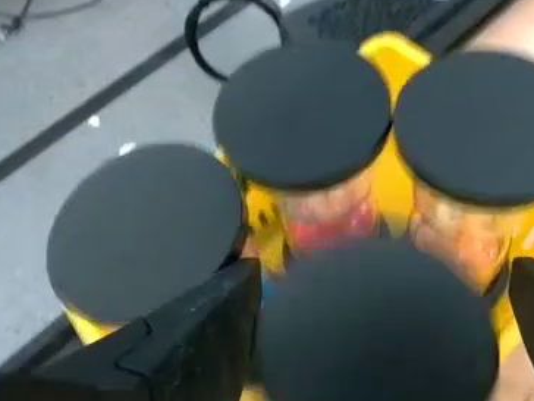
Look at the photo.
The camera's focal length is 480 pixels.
Ignore everything else; how wide is the top cap at pixel (301, 116) in mm?
=> Approx. 44 mm.
Find the depth of the black round cap at pixel (490, 113). Use mm.
=> Approx. 112 mm.
How far is the black round cap at pixel (490, 113) located from the top cap at pixel (301, 116) in mm?
=> Approx. 45 mm.
Guess how far the top cap at pixel (301, 116) is from the lens. Use mm.
=> Approx. 118 mm.
